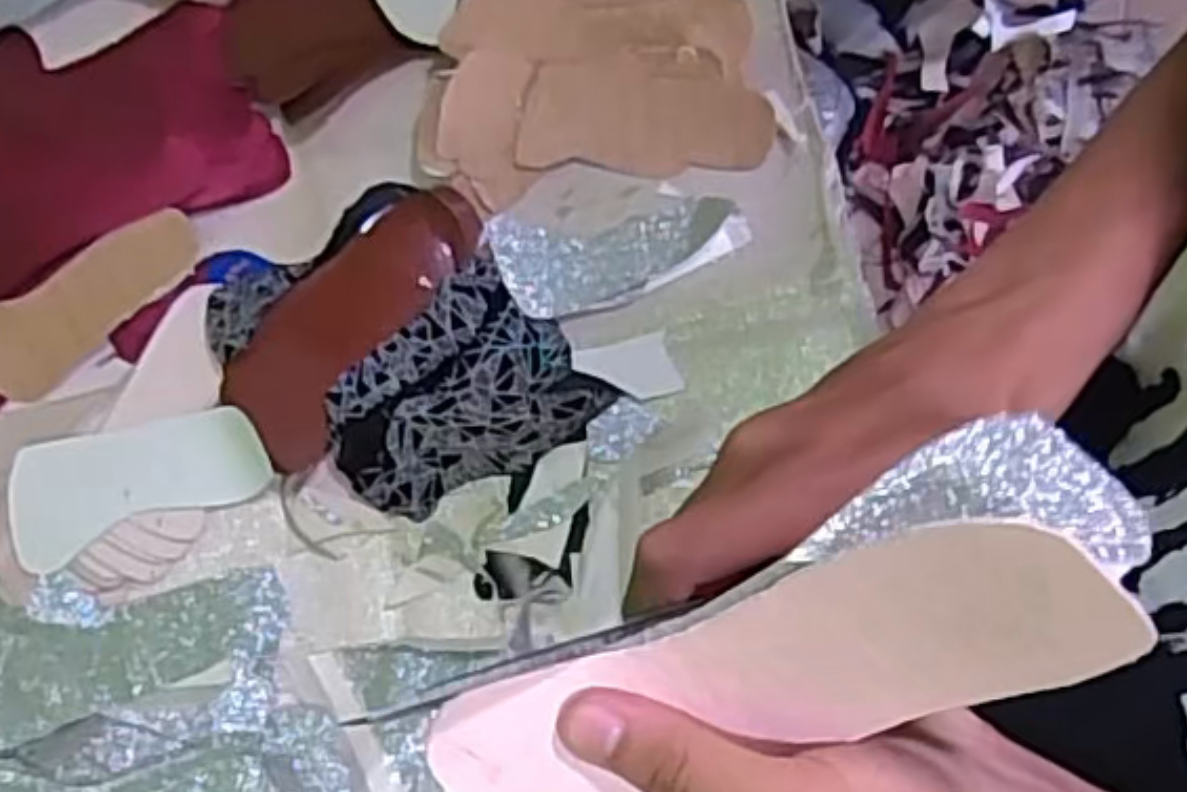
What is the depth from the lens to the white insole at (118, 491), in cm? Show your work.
Edge pixels: (7, 525), (256, 432)
True span across the view ≈ 16.1 cm
Span in the image = sqrt((256 - 7)^2 + (525 - 432)^2) = 266 px
Focal length ≈ 1170 px
Distance from the camera = focal length * true span / span in the image = 1170 * 16.1 / 266 = 70.8 cm
